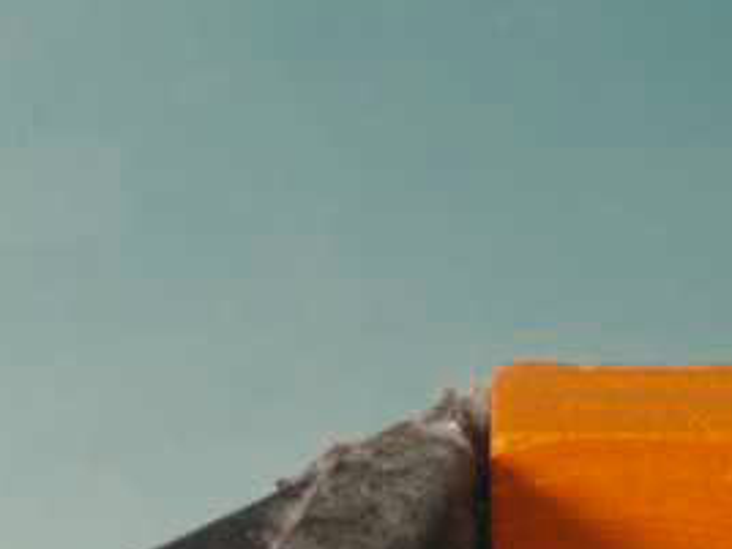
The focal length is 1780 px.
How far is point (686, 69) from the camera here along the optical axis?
33.1cm

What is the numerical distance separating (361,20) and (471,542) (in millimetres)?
210

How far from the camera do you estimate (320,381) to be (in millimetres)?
340

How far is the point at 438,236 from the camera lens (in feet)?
1.102

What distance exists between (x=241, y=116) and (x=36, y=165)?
0.038 m

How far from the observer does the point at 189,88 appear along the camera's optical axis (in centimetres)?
33.0

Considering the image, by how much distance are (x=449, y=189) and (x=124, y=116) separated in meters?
0.061

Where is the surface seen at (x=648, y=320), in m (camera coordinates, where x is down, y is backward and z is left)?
(0.009, -0.340, -0.054)

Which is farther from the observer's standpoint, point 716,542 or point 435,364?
point 435,364

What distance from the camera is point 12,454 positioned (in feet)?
1.122

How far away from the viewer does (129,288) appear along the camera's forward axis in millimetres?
337

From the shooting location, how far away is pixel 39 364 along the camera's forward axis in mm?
339

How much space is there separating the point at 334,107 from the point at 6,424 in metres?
0.086

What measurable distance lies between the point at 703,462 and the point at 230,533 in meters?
0.037

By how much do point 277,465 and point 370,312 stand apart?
0.114ft

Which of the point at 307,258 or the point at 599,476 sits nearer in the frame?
the point at 599,476

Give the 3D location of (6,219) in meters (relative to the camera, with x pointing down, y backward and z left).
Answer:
(-0.010, -0.334, 0.065)

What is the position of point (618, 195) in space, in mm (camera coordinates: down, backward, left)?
(-15, -335, -48)

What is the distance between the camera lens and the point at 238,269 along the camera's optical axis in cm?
33.7

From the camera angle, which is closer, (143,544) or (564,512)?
(564,512)

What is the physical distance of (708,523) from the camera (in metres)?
0.131
